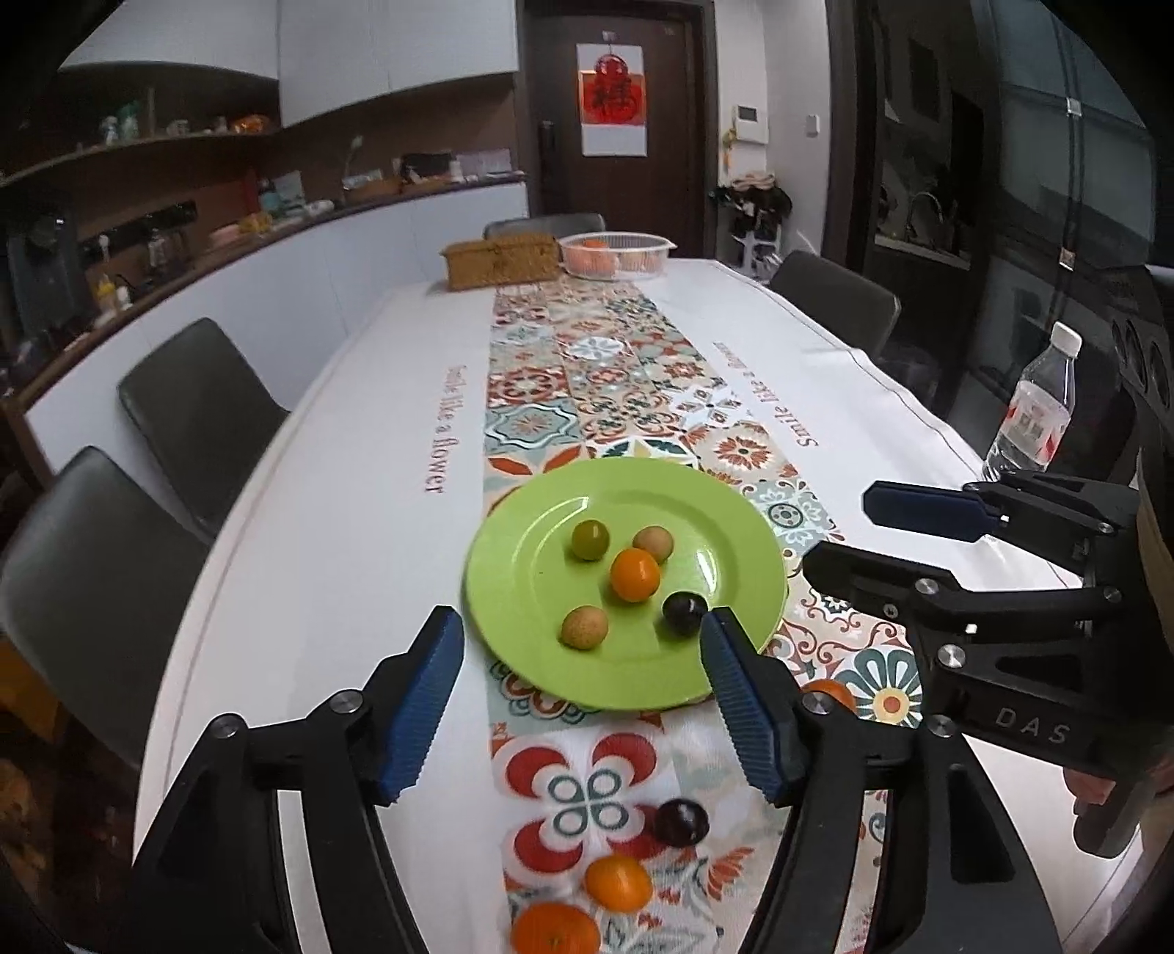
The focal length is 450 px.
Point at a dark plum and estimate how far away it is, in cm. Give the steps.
Position in the image: (685, 613)
Endpoints: (673, 632), (691, 592)
Span in the image = √((691 − 673)² + (632 − 592)²) = 44 px
True span ≈ 2.7 cm
Depth = focal length × true span ÷ span in the image = 450 × 2.7 ÷ 44 = 27.6 cm
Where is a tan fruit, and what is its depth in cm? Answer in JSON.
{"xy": [652, 544], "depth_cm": 30.5}
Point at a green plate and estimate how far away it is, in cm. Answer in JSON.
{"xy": [514, 588], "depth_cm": 29.8}
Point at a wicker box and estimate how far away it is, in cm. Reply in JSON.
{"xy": [501, 260], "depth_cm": 88.3}
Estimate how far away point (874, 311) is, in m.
0.60
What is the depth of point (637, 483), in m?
0.37
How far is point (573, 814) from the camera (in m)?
0.20
